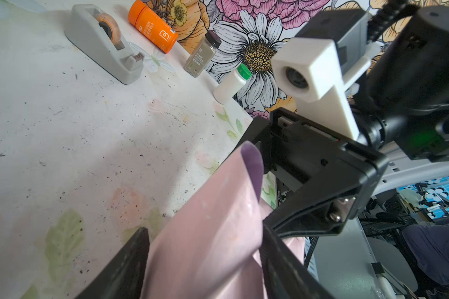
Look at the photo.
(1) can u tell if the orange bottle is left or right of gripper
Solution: left
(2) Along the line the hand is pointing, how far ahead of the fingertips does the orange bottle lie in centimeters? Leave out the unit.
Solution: 40.4
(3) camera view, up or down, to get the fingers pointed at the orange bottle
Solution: up
